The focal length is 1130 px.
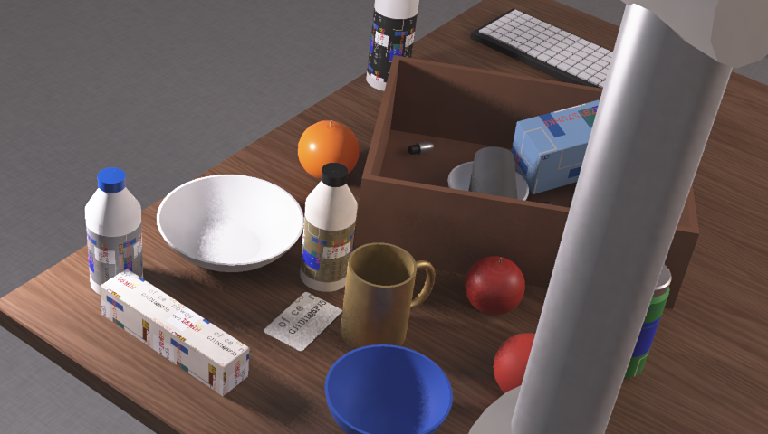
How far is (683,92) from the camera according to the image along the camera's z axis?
2.312 ft

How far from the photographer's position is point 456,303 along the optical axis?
1363 millimetres

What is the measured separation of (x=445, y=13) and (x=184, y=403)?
2.498 m

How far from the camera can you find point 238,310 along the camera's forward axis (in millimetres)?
1313

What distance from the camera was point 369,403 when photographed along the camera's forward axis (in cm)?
121.4

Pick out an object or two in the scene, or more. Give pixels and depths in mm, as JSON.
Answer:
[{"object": "card", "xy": [302, 321], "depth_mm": 1309}]

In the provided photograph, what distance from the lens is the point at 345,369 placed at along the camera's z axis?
1.206 m

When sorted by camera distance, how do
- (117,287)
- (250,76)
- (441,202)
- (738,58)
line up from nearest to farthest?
(738,58) < (117,287) < (441,202) < (250,76)

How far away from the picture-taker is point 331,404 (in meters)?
1.145

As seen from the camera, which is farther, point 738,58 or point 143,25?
point 143,25

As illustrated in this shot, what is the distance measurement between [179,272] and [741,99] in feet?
3.208

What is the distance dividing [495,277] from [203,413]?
1.212 feet

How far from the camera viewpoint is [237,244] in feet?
4.592

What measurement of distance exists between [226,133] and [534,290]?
5.309 ft

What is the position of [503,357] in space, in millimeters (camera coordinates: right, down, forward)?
(128, 152, 1220)

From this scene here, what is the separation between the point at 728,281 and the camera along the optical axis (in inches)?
57.10

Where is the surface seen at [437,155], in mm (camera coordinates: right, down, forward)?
(76, -86, 1600)

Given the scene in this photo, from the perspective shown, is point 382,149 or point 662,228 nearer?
point 662,228
